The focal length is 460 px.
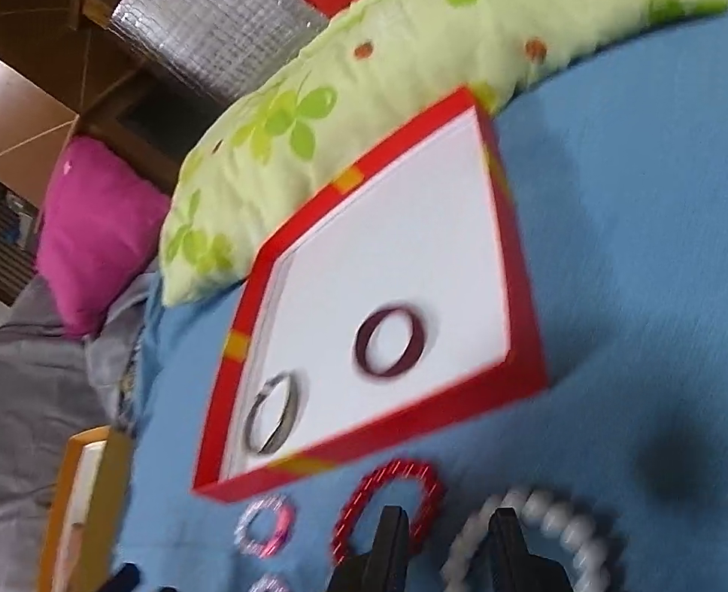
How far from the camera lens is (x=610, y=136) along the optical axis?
23.5 cm

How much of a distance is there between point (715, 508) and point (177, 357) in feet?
2.23

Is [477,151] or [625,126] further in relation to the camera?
[477,151]

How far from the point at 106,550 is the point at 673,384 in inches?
27.41

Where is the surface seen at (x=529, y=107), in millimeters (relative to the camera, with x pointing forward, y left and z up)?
(318, -117, 150)

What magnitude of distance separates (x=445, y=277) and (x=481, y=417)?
93 mm

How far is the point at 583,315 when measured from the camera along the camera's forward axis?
7.03 inches

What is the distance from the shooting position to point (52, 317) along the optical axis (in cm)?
93.8

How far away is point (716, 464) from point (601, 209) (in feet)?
0.46

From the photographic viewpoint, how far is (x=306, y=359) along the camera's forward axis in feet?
1.06

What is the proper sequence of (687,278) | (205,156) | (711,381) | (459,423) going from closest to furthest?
1. (711,381)
2. (687,278)
3. (459,423)
4. (205,156)

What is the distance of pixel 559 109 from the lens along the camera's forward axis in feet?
0.94

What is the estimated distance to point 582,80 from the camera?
0.958 ft

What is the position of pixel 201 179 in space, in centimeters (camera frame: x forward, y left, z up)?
(53.4, 20.1, 14.9)

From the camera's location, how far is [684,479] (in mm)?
111

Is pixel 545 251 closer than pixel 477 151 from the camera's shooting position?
Yes

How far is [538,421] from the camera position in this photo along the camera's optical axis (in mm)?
165

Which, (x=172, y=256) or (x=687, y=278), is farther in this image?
(x=172, y=256)

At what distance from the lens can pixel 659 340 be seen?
0.481 ft

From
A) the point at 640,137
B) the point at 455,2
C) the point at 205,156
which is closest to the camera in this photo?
the point at 640,137

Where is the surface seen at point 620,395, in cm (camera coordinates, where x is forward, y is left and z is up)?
(14.6, -9.2, -3.3)

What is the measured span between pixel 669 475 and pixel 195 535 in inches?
13.92

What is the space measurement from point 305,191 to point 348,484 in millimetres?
308
